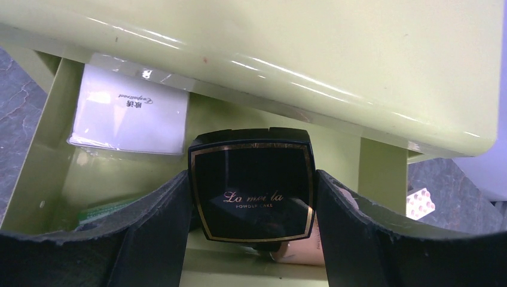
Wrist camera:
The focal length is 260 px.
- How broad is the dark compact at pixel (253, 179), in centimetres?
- ~6.2 centimetres
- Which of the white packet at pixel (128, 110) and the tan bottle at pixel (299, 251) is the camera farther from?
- the tan bottle
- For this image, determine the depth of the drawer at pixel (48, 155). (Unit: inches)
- ~5.4 inches
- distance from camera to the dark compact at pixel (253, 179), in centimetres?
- ~13.0 centimetres
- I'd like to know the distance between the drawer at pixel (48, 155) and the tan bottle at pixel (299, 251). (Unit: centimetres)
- ~15.9 centimetres
